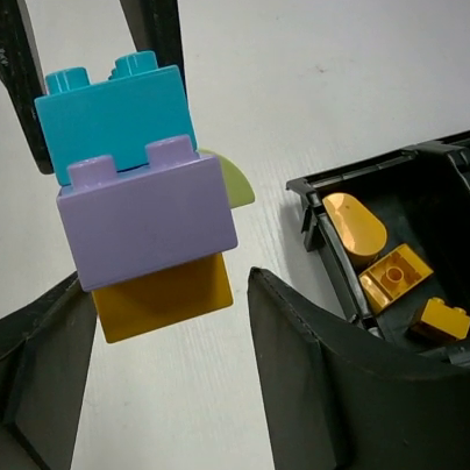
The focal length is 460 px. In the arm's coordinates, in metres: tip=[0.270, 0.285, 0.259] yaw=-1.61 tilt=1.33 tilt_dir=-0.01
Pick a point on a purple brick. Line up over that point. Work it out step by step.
Purple brick: at (150, 218)
Spot straight below the gripper: (171, 277)
Gap right in the image ≈ 0.004 m
Gap up in the image ≈ -0.010 m (as if seen from straight overhead; perspective puts the point's pixel above the landing spot)
Image right, in the arm's axes = (cos(yaw), sin(yaw)) = (cos(-1.61), sin(-1.61)) = (-0.039, -0.999)
Image up, in the arm's axes = (-sin(yaw), cos(yaw)) = (0.999, -0.039)
Move = gap right · image right + gap up · image up = 0.004 · (-0.039, -0.999) + (-0.010) · (0.999, -0.039) = (-0.010, -0.004) m
Target = tip + move = (0.270, 0.285) + (-0.010, -0.004) = (0.260, 0.281) m
Length of the move = √((-0.010)² + (-0.004)²) = 0.011 m
Lined up to begin with (within 0.02 m)? 0.011 < 0.02, so yes
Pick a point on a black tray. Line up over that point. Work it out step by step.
Black tray: at (463, 197)
Spot straight below the gripper: (171, 277)
Gap right in the image ≈ 0.196 m
Gap up in the image ≈ 0.118 m
Image right, in the arm's axes = (cos(yaw), sin(yaw)) = (cos(-1.61), sin(-1.61)) = (-0.039, -0.999)
Image up, in the arm's axes = (-sin(yaw), cos(yaw)) = (0.999, -0.039)
Move = gap right · image right + gap up · image up = 0.196 · (-0.039, -0.999) + 0.118 · (0.999, -0.039) = (0.110, -0.200) m
Target = tip + move = (0.270, 0.285) + (0.110, -0.200) = (0.380, 0.085) m
Length of the move = √(0.110² + (-0.200)²) = 0.228 m
Lined up to begin with (within 0.02 m)? 0.228 ≥ 0.02, so no
